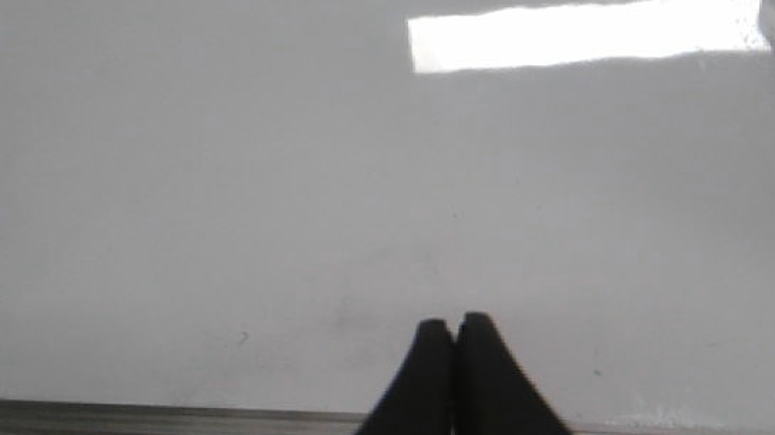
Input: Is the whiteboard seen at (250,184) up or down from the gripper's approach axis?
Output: down
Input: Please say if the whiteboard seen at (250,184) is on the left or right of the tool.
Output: left
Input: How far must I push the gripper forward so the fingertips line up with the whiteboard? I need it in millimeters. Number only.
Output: 160
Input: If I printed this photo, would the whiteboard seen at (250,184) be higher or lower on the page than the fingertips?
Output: higher
